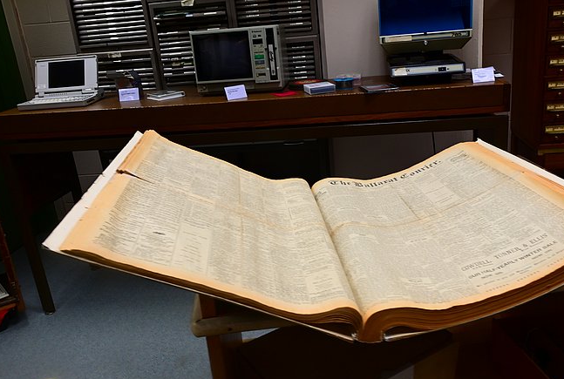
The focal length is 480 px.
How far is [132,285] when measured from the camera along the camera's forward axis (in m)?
2.14

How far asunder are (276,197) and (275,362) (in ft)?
0.88

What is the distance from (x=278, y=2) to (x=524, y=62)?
1178mm

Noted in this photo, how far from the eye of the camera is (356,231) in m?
0.56

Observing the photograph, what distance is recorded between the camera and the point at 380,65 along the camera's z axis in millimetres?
2281

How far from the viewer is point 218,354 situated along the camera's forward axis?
1.84ft

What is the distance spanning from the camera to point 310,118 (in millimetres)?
1717

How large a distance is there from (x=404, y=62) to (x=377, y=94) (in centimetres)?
24

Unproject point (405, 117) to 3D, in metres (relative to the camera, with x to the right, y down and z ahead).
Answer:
(0.44, -0.26, 1.67)

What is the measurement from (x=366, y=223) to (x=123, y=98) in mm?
1597

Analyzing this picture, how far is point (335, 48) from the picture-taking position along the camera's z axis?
227 centimetres

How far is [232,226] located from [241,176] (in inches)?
6.9

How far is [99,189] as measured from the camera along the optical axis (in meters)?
0.49

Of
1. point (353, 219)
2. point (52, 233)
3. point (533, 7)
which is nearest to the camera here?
point (52, 233)

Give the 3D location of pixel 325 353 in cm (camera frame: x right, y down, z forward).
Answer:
(7, 25, 74)

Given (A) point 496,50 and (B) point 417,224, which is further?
(A) point 496,50

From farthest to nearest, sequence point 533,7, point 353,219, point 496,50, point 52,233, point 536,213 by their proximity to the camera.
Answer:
point 496,50 → point 533,7 → point 353,219 → point 536,213 → point 52,233

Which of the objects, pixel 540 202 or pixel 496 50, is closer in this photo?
pixel 540 202

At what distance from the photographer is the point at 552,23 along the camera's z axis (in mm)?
1917

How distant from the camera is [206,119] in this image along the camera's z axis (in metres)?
1.76

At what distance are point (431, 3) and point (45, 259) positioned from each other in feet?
7.25

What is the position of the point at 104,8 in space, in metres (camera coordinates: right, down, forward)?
(-0.81, -0.83, 2.22)

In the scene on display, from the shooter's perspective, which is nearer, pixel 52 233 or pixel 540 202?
pixel 52 233
